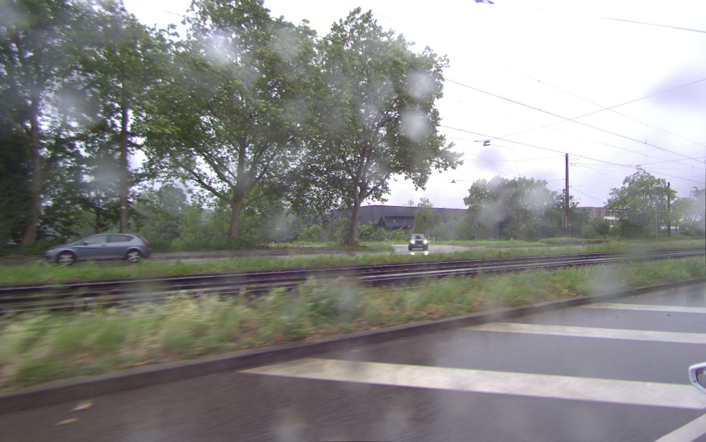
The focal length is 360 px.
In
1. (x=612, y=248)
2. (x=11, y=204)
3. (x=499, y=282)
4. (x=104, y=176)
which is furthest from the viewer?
(x=612, y=248)

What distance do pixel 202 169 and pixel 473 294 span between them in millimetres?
32523

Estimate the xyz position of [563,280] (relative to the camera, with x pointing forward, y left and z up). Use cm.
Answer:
(770, -442, -116)

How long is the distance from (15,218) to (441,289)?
79.1ft

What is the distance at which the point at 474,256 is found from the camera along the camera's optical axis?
1742 cm

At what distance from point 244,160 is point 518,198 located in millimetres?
53724

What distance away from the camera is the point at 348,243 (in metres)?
33.1

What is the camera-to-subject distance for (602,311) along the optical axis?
305 inches

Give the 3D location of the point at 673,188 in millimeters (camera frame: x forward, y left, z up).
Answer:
(70951, -62189, 6638)

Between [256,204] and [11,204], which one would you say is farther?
[256,204]

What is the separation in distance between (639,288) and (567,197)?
70.0 metres

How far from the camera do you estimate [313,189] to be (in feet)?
126

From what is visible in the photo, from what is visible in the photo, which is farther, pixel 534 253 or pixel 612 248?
pixel 612 248

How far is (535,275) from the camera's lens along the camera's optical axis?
26.0 feet

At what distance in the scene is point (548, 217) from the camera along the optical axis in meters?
63.8

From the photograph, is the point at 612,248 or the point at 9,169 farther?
the point at 612,248

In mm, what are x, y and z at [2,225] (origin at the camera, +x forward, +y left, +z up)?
(19454, 18966, -76)

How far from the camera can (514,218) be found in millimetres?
70292

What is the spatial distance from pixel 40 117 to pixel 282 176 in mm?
16430

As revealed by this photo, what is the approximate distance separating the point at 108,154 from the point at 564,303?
2776 cm

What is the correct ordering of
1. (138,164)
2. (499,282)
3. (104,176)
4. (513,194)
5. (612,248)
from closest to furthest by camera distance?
(499,282)
(104,176)
(612,248)
(138,164)
(513,194)

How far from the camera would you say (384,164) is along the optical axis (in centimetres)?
3134

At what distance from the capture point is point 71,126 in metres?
23.0
